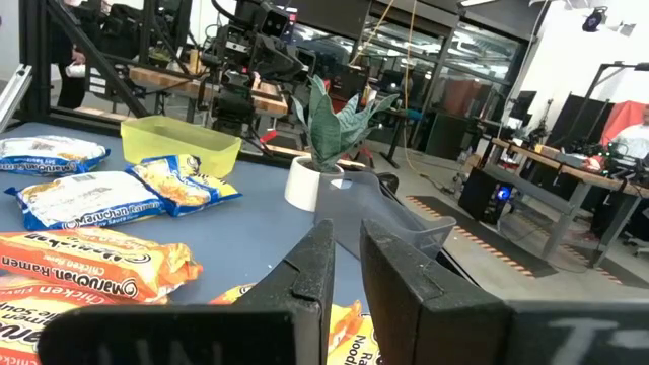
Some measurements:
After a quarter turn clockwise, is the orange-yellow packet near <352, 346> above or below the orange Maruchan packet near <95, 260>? below
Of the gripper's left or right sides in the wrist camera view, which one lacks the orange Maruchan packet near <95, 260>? right
